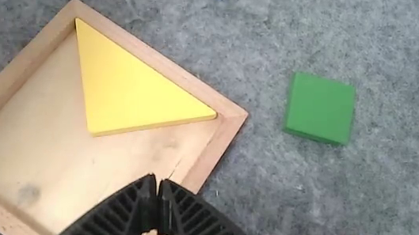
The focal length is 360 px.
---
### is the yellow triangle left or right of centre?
Left

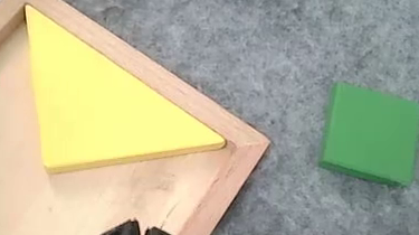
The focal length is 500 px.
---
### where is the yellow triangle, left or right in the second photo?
Left

